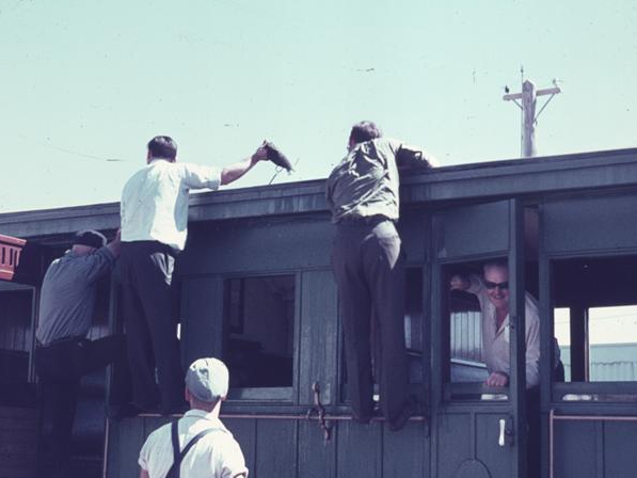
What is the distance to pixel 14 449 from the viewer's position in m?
9.26

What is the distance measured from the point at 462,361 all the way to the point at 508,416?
138 centimetres

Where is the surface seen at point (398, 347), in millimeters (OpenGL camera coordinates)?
(488, -661, -7548)

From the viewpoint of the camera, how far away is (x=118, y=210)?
29.7 ft

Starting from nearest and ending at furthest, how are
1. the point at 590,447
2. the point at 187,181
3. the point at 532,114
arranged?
1. the point at 590,447
2. the point at 187,181
3. the point at 532,114

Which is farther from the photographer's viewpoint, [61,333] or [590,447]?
[61,333]

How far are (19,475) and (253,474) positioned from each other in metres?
2.00

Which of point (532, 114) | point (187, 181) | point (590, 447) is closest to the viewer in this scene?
point (590, 447)

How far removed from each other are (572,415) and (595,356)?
24601 millimetres

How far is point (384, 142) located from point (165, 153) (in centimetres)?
176

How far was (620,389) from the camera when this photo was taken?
7.23 meters

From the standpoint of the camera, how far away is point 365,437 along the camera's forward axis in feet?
26.1

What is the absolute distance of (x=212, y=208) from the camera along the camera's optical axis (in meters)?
8.75

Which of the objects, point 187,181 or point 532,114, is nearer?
point 187,181

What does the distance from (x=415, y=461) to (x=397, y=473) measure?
154 millimetres

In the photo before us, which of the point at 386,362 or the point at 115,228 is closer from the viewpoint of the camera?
the point at 386,362

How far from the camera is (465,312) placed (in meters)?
8.76

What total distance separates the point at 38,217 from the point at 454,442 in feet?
12.4

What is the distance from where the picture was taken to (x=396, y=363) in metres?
7.54

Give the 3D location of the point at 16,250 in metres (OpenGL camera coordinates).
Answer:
(-2.28, -0.08, -9.34)

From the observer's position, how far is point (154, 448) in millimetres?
5612

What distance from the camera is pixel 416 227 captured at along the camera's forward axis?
802 centimetres

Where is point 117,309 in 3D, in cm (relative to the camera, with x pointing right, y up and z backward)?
(-151, -53, -931)
